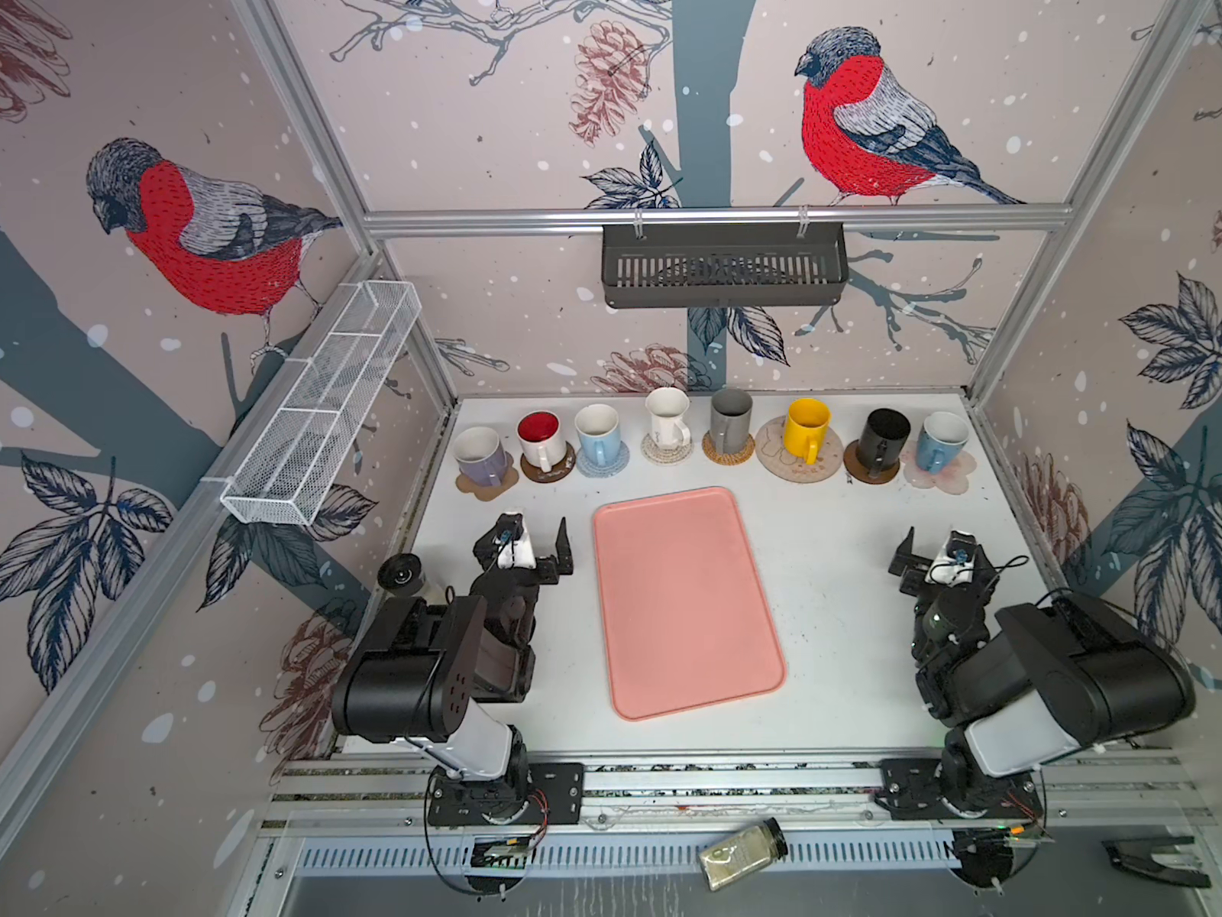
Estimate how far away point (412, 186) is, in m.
0.915
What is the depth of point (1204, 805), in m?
0.742
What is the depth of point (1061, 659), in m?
0.477
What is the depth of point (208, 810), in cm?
68.6
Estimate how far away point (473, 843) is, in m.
0.715
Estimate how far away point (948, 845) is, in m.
0.709
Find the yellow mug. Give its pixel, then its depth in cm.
(806, 429), 105.8 cm
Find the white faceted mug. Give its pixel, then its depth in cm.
(666, 406), 109.2 cm
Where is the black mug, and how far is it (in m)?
(884, 433), 1.030 m
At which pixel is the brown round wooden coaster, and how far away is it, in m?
(851, 457), 1.113 m
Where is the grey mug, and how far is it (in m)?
(731, 410), 1.063 m
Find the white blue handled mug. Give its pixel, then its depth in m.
(942, 436), 1.047 m
